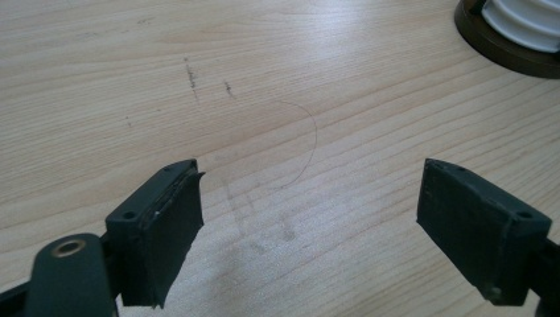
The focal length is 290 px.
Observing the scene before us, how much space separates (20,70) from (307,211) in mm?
211

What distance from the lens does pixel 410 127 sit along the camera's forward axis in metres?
0.173

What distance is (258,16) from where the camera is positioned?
225mm

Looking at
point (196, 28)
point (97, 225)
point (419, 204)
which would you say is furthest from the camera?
point (196, 28)

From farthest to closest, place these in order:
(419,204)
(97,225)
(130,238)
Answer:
(97,225) > (419,204) > (130,238)

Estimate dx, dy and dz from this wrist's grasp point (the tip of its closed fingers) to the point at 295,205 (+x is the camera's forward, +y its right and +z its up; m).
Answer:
(0.033, -0.002, -0.016)

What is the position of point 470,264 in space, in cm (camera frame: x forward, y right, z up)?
(7.5, 5.0, -2.8)

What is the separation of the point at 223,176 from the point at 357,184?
0.234 ft

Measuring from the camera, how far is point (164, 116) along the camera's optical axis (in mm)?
173

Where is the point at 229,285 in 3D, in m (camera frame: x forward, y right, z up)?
(0.126, -0.023, -0.056)

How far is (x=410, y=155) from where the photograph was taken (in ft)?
0.535

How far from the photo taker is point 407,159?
162mm

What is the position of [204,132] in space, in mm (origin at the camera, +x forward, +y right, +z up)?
(168, -45, 15)

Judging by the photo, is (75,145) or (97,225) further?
(75,145)

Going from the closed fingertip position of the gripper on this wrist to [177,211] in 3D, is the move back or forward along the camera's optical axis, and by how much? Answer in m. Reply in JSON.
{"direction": "back", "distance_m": 0.034}

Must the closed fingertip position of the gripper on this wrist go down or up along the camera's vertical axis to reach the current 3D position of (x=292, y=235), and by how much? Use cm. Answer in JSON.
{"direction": "down", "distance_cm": 3.0}

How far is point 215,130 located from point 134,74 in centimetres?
7.5

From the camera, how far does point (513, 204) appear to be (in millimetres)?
66

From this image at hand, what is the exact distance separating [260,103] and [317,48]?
0.066 meters

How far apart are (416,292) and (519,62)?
175 mm

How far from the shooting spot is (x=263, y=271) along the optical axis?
0.426 ft

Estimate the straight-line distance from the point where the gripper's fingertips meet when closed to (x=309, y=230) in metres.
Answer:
0.039

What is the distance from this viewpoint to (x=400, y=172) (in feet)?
0.516

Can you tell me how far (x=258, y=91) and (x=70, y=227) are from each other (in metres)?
0.125

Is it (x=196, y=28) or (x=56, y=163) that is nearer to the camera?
(x=56, y=163)

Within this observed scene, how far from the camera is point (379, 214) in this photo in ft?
0.475

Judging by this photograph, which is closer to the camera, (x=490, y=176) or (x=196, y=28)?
(x=490, y=176)
